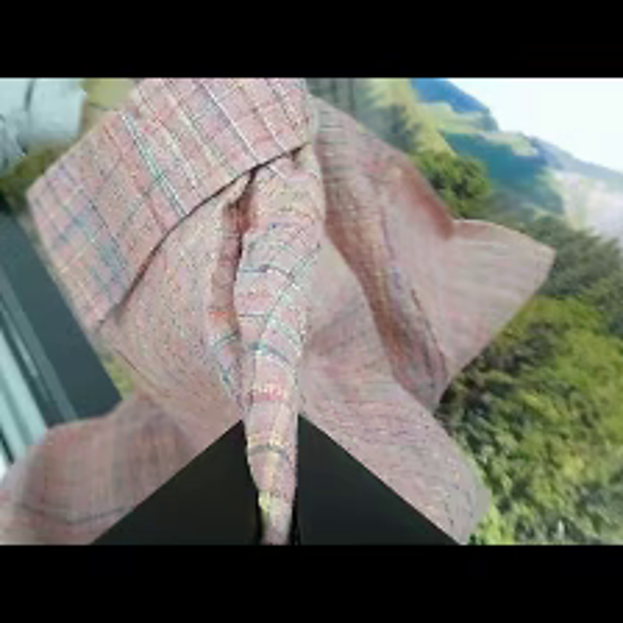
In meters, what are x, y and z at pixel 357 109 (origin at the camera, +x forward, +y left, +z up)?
(0.763, -0.104, 0.283)

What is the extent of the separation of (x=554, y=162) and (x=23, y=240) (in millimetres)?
579

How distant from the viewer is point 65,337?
0.630 metres

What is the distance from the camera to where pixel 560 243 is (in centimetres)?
59.0

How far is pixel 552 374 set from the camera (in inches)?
20.08

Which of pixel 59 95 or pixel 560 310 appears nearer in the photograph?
pixel 560 310

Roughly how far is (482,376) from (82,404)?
0.350m

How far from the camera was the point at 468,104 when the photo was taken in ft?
2.405

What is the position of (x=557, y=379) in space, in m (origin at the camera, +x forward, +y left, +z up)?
(0.506, -0.228, -0.027)

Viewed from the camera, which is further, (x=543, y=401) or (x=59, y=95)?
(x=59, y=95)

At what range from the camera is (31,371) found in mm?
611

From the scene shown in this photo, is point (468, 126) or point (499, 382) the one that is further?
point (468, 126)

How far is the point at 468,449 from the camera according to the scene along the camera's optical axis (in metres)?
0.485

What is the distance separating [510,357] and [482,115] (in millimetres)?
332

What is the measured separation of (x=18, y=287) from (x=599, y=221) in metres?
0.584

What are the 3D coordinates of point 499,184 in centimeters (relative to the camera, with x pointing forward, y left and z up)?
(64.9, -23.3, 16.4)

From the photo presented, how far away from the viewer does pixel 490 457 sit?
47.9cm

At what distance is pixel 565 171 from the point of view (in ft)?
2.107

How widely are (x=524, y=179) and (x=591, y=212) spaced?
7.6 cm

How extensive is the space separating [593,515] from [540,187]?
34.0cm

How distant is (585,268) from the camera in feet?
1.862
